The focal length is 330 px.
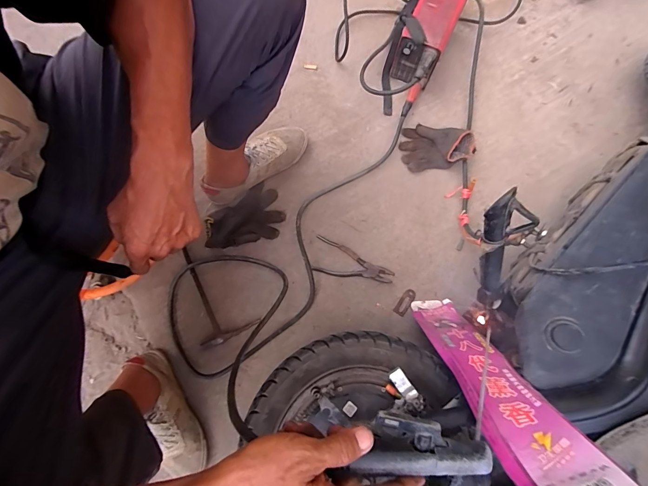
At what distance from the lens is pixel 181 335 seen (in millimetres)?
732

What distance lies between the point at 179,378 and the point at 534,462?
65.3cm

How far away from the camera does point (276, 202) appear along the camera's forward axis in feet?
2.599

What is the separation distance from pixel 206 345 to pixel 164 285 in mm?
165

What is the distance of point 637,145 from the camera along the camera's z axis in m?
0.633

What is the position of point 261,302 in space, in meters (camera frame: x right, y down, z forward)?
(-0.137, 0.132, 0.739)

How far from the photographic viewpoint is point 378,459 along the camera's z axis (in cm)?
28.8

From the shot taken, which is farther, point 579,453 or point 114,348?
point 114,348

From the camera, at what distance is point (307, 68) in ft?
2.864

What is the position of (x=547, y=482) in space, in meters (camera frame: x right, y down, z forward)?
(0.196, 0.210, 0.294)

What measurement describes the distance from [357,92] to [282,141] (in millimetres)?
244

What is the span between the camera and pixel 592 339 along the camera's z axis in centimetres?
43.0

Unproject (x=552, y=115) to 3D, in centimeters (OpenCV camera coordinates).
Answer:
(57.4, -31.8, 83.8)

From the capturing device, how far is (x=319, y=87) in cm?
86.6

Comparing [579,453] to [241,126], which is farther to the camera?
[241,126]

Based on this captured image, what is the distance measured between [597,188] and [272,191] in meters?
0.649

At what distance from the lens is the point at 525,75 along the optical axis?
2.818ft

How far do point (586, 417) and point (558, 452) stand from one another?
12.3 centimetres

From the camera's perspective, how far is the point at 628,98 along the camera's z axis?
2.750 ft

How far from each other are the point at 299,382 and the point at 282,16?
501 millimetres

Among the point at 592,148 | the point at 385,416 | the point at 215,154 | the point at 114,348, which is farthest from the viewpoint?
the point at 592,148

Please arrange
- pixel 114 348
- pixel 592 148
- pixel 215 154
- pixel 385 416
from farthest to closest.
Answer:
pixel 592 148 > pixel 114 348 > pixel 215 154 > pixel 385 416

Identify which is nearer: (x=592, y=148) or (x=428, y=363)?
(x=428, y=363)
